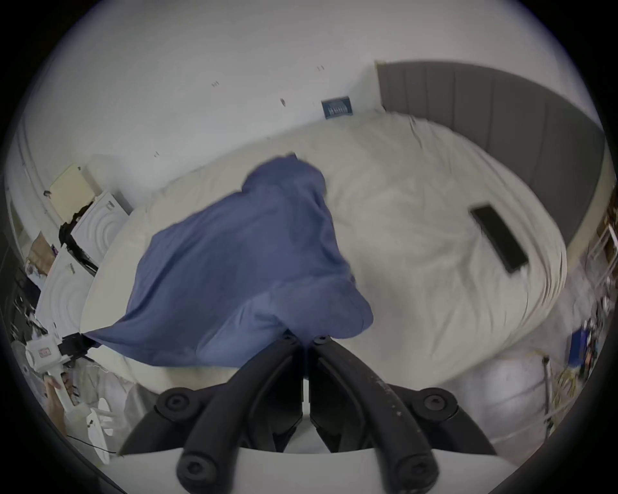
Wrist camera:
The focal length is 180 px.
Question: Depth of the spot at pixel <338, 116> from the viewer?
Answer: 36 inches

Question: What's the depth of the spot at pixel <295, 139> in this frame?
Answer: 28 inches

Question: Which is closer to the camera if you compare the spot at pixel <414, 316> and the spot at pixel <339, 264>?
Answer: The spot at pixel <414, 316>

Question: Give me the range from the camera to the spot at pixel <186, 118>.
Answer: 31 inches

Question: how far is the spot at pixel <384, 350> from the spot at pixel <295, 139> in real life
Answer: 32 inches

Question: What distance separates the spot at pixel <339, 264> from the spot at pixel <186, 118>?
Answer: 51 inches

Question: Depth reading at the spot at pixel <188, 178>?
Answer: 35 inches

